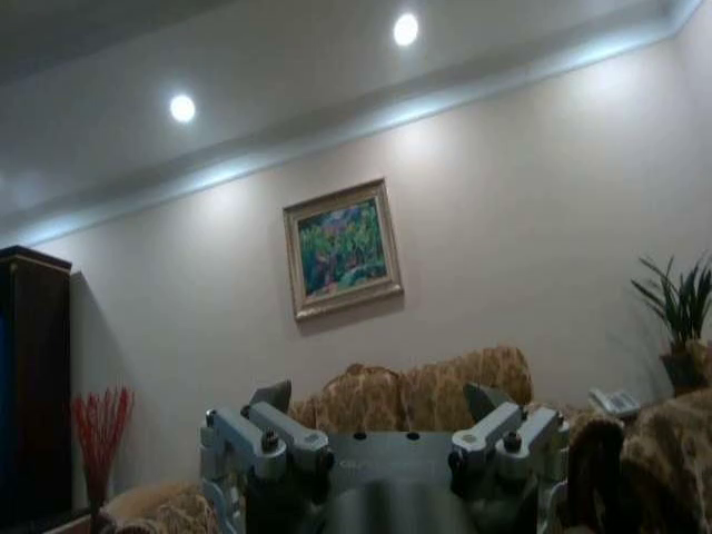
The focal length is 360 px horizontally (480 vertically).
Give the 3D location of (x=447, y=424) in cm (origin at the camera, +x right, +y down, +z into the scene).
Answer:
(51.1, 65.4, 207.6)

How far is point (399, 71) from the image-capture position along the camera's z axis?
2750mm

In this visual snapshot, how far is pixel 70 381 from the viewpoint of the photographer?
109.87 inches

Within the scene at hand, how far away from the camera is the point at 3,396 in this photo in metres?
2.389

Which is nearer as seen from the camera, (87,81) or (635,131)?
(87,81)

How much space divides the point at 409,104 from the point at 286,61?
0.985 metres

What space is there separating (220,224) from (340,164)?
1.025 meters

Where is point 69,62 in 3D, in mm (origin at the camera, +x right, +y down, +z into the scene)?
(-1657, -902, 2047)

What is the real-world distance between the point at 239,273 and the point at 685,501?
2630mm

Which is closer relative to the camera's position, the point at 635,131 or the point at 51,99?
the point at 51,99

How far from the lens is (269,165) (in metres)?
2.917

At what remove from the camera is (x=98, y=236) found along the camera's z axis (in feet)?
9.826

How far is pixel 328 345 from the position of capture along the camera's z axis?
262.2cm

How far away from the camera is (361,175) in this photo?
110.76 inches

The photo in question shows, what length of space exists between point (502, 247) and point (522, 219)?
0.216 metres

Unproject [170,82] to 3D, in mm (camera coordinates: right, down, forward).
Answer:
(-1229, -931, 2339)

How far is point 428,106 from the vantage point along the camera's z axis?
2831mm

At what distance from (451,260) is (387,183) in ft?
2.151

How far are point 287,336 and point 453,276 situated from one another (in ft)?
4.115

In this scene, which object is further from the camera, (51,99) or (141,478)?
(141,478)

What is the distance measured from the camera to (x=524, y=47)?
2759mm
